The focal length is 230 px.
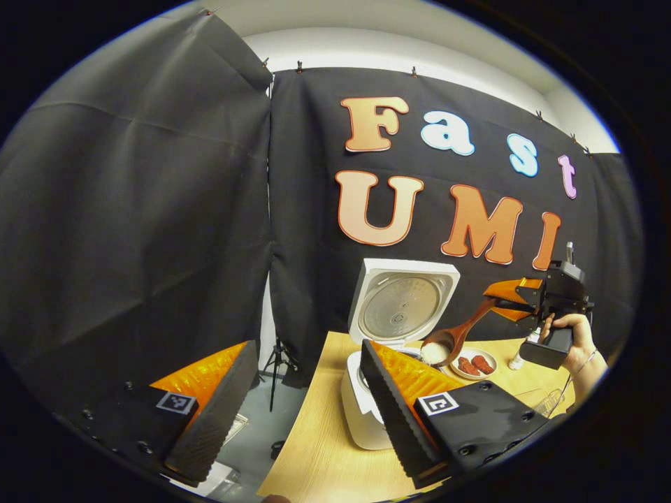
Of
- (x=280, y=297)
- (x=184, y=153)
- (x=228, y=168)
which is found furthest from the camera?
(x=280, y=297)

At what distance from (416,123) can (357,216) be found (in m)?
0.522

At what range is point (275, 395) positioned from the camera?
105.7 centimetres

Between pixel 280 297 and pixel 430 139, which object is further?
pixel 280 297

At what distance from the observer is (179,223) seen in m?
0.395

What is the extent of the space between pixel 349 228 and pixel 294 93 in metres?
0.777

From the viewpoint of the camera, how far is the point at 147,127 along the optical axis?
247 mm

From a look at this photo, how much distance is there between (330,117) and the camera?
0.785 m

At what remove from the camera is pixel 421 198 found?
77.2 centimetres

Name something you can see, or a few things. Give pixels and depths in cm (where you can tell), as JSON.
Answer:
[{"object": "pale wooden desk", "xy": [315, 447]}, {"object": "brown wooden spoon", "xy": [462, 334], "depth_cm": 31.5}, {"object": "white rice cooker", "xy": [363, 421]}]

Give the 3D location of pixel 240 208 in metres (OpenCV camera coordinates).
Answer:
(-0.310, -0.163, 0.680)

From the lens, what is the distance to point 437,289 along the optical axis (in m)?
0.468

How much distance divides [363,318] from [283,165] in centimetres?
73.6

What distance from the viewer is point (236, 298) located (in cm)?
70.9

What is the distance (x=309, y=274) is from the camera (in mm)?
986

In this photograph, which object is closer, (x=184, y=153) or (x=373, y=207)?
(x=184, y=153)

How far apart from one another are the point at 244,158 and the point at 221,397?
0.758 metres

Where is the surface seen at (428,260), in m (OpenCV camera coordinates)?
(0.362, 0.040, 0.811)
